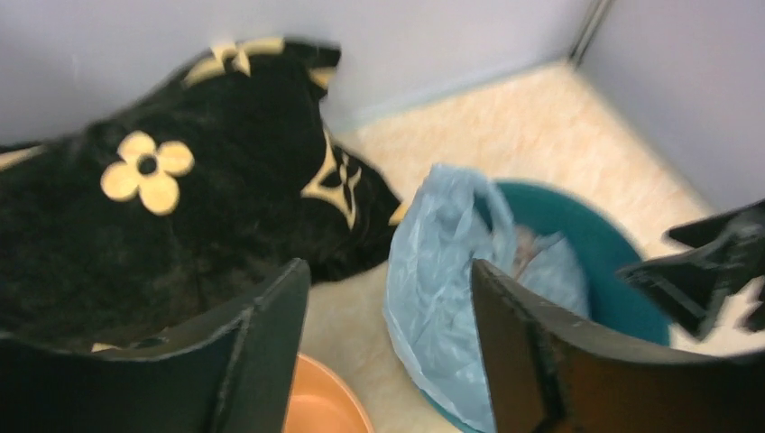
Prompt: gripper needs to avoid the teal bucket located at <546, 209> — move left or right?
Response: left

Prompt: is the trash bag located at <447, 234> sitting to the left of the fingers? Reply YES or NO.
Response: NO

